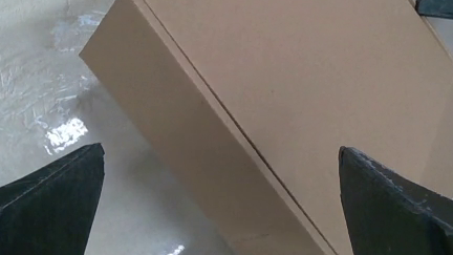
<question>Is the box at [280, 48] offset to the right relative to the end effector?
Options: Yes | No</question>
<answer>Yes</answer>
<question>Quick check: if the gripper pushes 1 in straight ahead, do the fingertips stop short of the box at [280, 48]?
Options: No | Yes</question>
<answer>Yes</answer>
